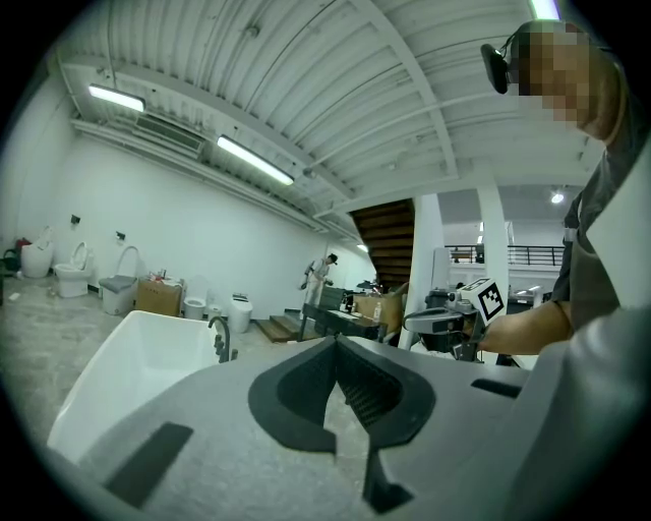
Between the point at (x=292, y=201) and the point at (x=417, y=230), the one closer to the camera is the point at (x=417, y=230).
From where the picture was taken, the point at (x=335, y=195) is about 2.95 m away.
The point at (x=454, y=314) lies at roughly 0.23 m from the camera.
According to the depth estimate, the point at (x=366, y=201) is 2.49 m from the camera.
